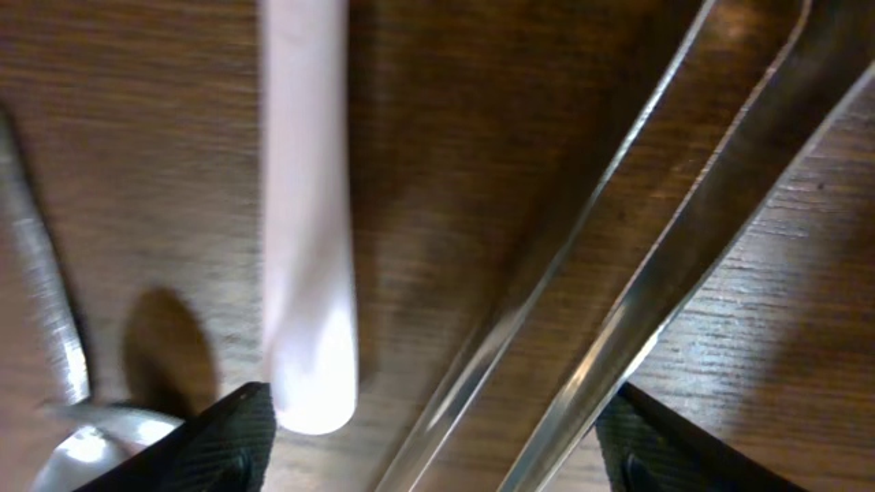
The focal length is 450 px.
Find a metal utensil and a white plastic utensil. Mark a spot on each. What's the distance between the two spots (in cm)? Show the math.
Metal utensil: pixel (544, 252), depth ≈ 8.5 cm
White plastic utensil: pixel (308, 335), depth ≈ 9.7 cm
Difference across the image ≈ 5.2 cm
Depth difference = 9.7 - 8.5 = 1.2 cm
Distance = √(difference across the image² + depth difference²) = √(5.2² + 1.2²) = 5.3 cm
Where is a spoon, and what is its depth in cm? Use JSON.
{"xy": [92, 451], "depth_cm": 12.4}
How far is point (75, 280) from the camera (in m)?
0.101
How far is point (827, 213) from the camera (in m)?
0.075
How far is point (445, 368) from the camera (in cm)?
10.0
